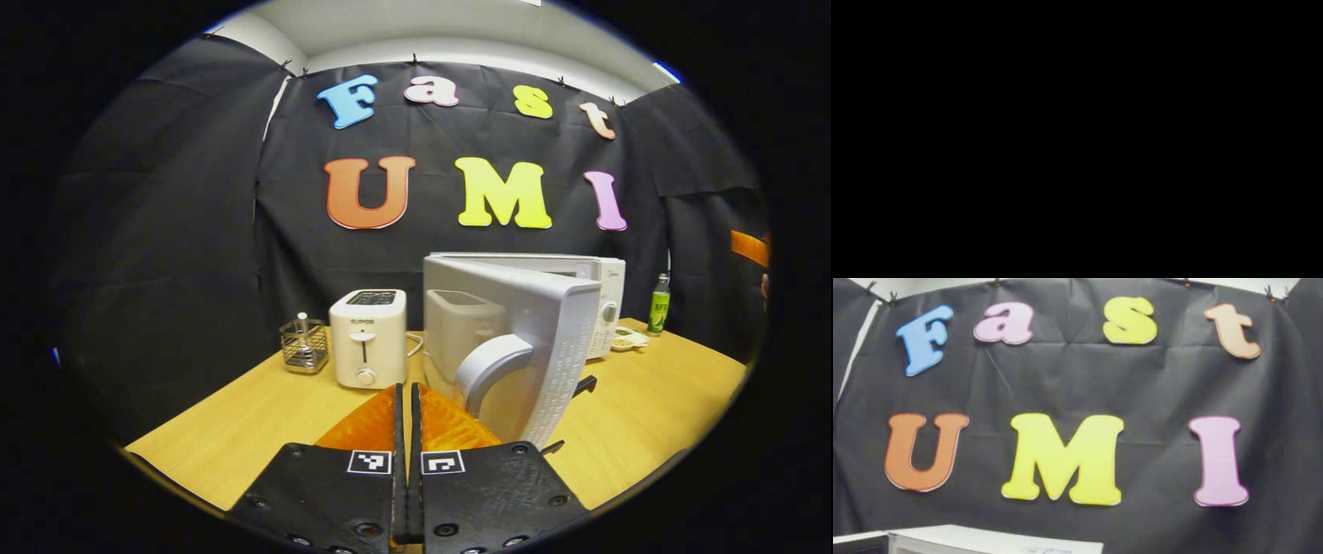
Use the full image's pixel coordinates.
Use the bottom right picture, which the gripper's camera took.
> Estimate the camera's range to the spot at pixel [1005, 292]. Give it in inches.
45.2in.
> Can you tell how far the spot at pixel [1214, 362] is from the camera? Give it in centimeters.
93.3cm.
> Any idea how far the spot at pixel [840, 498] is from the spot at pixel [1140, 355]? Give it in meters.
1.188m.
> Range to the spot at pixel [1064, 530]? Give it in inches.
30.7in.
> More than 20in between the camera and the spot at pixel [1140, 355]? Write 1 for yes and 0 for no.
1
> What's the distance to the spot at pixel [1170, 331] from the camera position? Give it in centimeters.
101.6cm.
